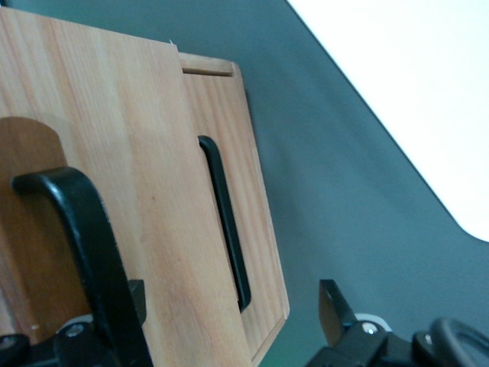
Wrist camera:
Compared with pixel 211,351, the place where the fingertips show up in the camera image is higher.
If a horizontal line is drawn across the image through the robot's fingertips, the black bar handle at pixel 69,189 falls above it.
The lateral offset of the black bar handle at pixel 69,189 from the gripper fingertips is 4.9 cm left.
